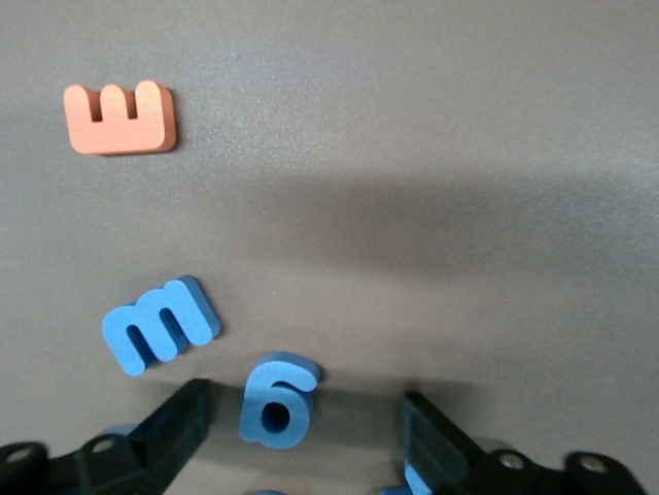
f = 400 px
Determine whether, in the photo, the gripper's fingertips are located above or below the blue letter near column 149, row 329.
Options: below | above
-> below
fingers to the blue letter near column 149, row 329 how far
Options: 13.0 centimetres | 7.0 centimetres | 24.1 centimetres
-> 7.0 centimetres
